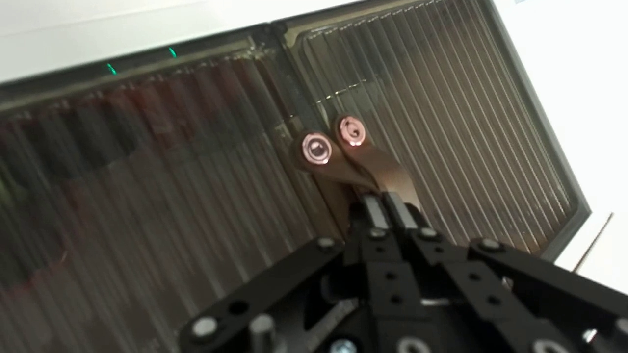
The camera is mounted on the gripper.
the handle at (336, 164) depth beyond pixel (144, 285) (cm) = 3.3
point-to-point distance the handle at (336, 164)–pixel (78, 257) (cm) = 10.8
pixel (78, 257) z distance from camera (cm) = 12.8
measured depth of pixel (89, 65) (cm) = 13.7
